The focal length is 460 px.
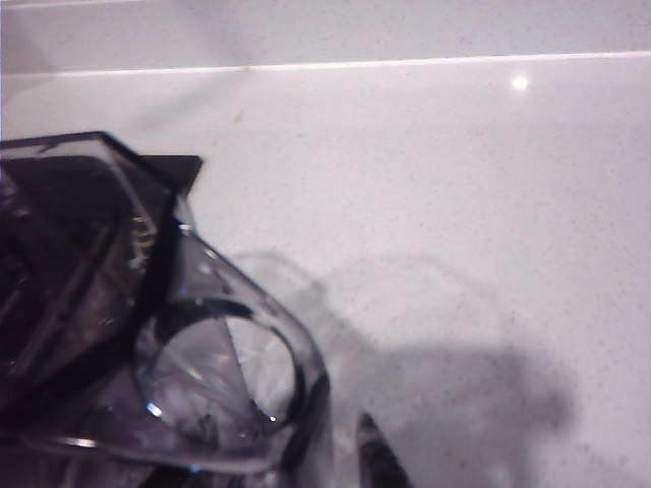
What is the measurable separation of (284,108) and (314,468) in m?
0.222

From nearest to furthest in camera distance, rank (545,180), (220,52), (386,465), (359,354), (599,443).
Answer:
(386,465), (599,443), (359,354), (545,180), (220,52)

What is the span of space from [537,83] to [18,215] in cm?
31.4

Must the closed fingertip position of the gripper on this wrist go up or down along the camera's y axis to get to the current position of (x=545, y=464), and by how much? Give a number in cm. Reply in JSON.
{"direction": "down", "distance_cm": 3.2}

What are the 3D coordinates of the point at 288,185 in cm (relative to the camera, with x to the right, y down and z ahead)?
(-2.3, -3.1, 24.9)

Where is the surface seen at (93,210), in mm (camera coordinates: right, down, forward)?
(-125, -17, 245)

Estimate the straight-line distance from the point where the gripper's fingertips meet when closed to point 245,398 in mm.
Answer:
80

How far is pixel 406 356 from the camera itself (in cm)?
17.4

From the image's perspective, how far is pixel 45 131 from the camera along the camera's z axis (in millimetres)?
308

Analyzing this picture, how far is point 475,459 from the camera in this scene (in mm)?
148

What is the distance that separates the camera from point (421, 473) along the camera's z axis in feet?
0.482

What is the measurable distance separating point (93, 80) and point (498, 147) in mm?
297

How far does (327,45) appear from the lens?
1.057 feet

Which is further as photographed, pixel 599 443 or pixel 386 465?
pixel 599 443

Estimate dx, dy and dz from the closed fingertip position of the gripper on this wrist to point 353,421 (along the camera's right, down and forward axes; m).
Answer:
(0.017, 0.024, 0.064)

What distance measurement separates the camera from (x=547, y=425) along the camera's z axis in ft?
0.502

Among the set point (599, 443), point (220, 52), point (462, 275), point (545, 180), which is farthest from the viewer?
point (220, 52)

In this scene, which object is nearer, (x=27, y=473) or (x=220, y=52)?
(x=27, y=473)

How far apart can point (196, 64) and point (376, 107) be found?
145mm

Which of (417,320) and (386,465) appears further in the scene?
(417,320)

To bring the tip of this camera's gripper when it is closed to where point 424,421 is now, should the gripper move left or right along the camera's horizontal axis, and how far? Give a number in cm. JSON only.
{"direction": "right", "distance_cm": 4.1}

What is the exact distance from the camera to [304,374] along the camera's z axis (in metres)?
0.173

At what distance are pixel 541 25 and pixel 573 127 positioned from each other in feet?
0.272

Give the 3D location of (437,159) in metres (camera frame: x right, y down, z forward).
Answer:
(0.058, -0.046, 0.253)

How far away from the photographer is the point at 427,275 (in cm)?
20.0

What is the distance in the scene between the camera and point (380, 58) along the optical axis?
1.067 ft

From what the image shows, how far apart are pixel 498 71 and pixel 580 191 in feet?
0.398
